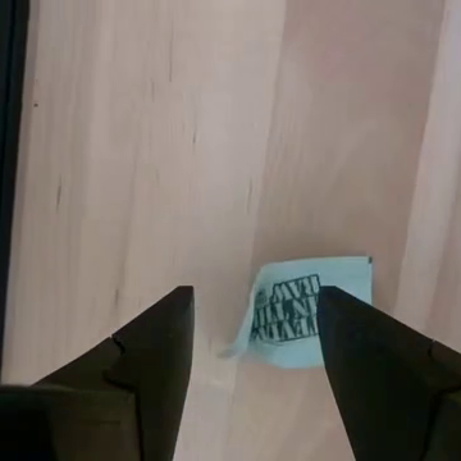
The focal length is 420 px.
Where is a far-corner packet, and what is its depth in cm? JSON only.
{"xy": [302, 314], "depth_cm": 13.2}
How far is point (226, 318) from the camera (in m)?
0.14
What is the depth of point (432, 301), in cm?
12.8
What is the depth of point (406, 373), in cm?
6.4
